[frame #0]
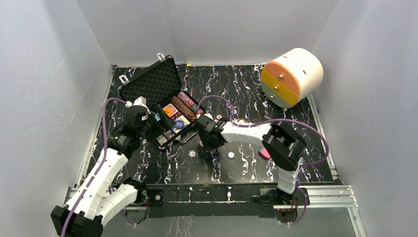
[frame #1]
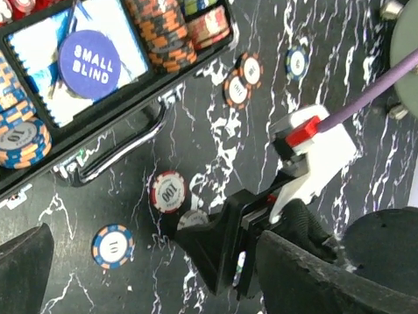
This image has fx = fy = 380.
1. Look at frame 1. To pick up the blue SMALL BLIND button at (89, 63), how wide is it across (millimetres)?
45
